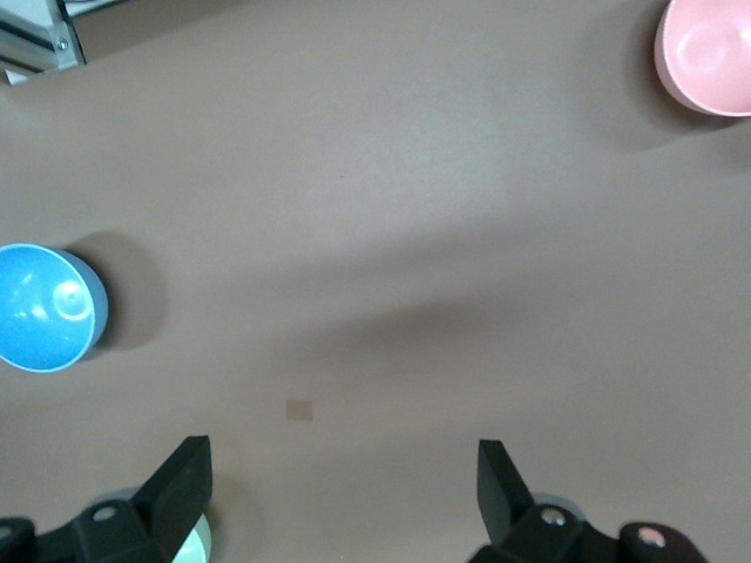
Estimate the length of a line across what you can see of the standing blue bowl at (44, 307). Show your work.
Real size: about 12.9 cm
Opposite edges: (54, 250), (54, 371)
Size in the image = 371 - 250 = 121 px
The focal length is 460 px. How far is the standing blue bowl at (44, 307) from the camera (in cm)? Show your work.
Distance from the camera = focal length * real size / size in the image = 460 * 12.9 / 121 = 49.0 cm
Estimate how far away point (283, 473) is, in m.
0.532
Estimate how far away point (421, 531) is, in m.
0.529
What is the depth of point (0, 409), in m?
0.552
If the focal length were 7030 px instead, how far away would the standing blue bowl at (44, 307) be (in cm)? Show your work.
Distance from the camera = focal length * real size / size in the image = 7030 * 12.9 / 121 = 749.5 cm
